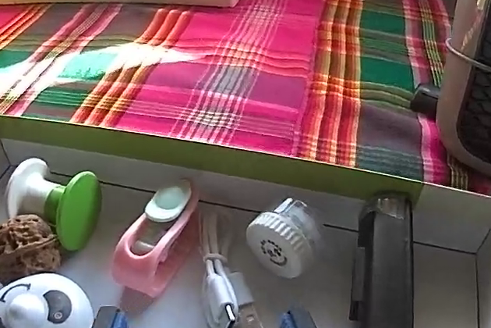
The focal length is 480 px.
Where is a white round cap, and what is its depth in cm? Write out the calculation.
Location: (283, 240)
Edges: (267, 211), (306, 269)
Size in pixels = √((306 − 267)² + (269 − 211)²) = 70 px
True size ≈ 2.6 cm
Distance from the camera = focal length × true size ÷ size in pixels = 480 × 2.6 ÷ 70 = 17.8 cm
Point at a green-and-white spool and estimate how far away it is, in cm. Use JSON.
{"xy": [57, 197], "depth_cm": 19.1}
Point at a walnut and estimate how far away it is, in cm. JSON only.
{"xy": [24, 248], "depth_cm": 17.4}
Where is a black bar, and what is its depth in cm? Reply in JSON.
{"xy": [383, 287], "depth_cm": 15.2}
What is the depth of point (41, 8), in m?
0.393
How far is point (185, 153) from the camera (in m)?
0.199
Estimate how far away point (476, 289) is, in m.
0.173
